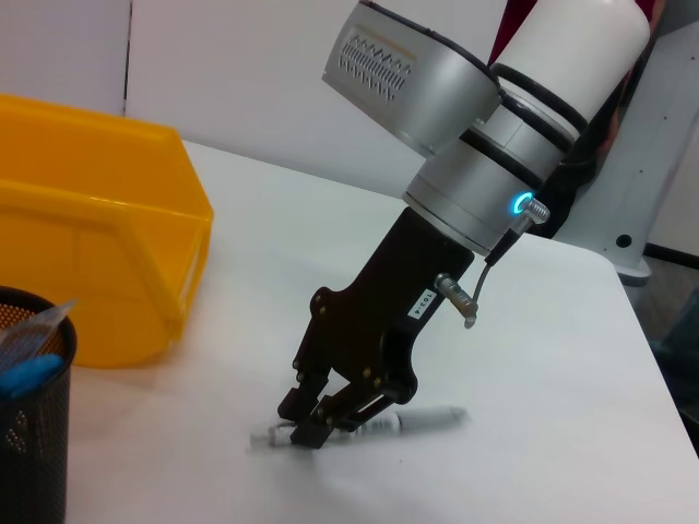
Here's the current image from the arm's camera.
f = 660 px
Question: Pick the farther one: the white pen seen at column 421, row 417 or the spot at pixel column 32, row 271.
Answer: The white pen seen at column 421, row 417

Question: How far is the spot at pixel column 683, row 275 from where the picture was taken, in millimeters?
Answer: 2927 mm

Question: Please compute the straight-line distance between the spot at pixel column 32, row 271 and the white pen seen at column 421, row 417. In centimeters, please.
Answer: 25.6 cm

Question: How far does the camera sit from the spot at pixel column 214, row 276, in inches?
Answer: 21.6 in

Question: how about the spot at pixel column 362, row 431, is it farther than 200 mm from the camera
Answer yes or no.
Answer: Yes

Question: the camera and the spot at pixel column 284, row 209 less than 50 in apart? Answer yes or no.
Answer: Yes

